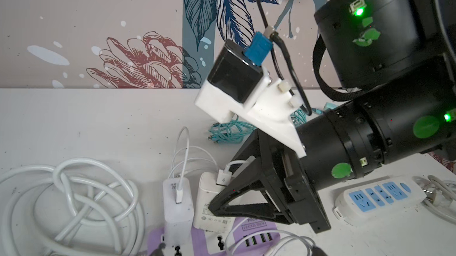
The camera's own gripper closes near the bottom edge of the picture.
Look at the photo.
Question: How big is the gap between the gripper tips and the white plug at (179, 211)? Use centimetres.
Answer: Around 11.8 cm

